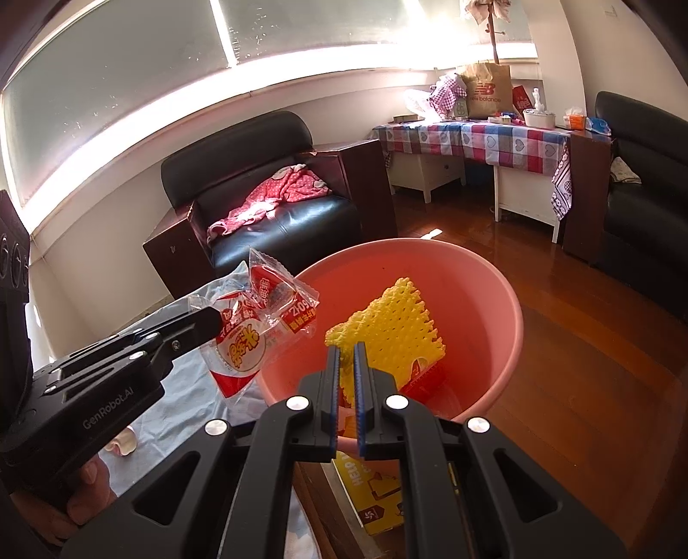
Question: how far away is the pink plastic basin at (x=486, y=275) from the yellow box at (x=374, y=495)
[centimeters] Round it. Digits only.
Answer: 30

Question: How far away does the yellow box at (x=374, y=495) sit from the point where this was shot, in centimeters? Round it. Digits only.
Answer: 26

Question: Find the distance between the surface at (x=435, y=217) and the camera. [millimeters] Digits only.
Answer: 1430

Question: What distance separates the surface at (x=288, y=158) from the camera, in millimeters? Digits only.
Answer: 1223

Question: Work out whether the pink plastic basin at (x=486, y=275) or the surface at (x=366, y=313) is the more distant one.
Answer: pink plastic basin at (x=486, y=275)

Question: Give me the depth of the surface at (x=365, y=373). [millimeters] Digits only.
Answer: 96

